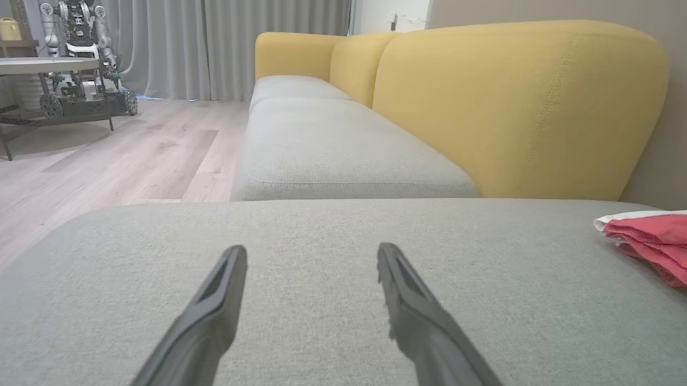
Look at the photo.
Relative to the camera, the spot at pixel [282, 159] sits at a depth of 0.76 metres.
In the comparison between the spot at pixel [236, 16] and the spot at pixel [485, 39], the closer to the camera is the spot at pixel [485, 39].
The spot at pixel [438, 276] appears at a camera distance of 0.35 metres.
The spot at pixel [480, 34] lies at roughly 0.98 metres from the camera.
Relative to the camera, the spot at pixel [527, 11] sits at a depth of 1.21 metres.
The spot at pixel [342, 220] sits 0.45 metres from the camera.
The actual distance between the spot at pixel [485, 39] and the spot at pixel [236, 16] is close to 3.25 metres.
